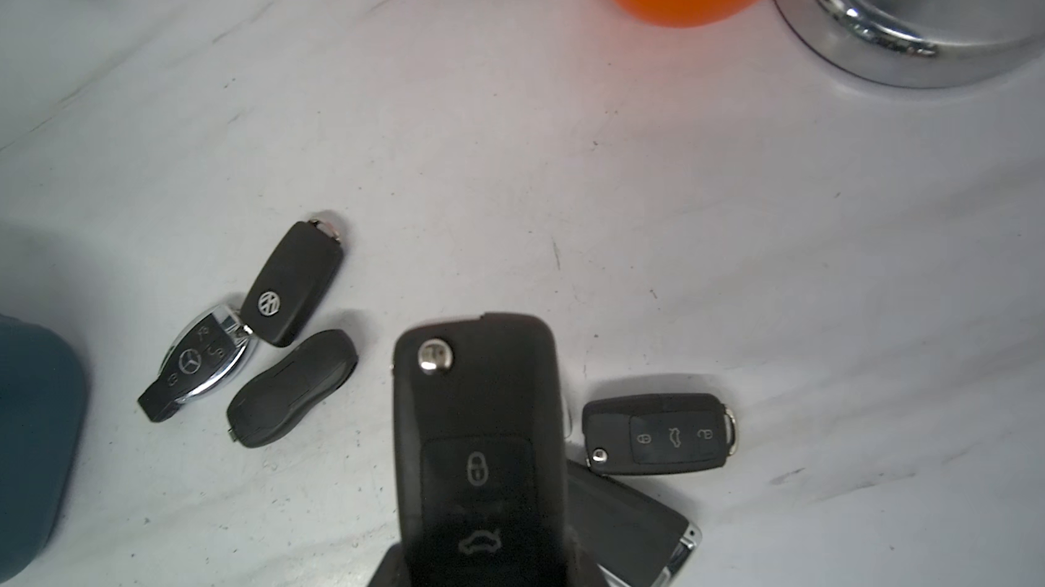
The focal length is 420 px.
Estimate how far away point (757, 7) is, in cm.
21.8
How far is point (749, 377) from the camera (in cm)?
20.2
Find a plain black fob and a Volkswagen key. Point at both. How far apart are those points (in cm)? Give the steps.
Plain black fob: at (290, 386), depth ≈ 21.4 cm
Volkswagen key: at (294, 287), depth ≈ 22.3 cm
Difference across the image ≈ 4.8 cm
Depth difference = 22.3 - 21.4 = 0.9 cm
Distance = sqrt(difference across the image^2 + depth difference^2) = sqrt(4.8^2 + 0.9^2) = 4.9 cm
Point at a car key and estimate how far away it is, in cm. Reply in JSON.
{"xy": [477, 461], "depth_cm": 8.0}
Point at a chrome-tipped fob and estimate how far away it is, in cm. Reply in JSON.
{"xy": [630, 531], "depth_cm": 19.0}
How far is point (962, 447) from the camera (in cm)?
18.7
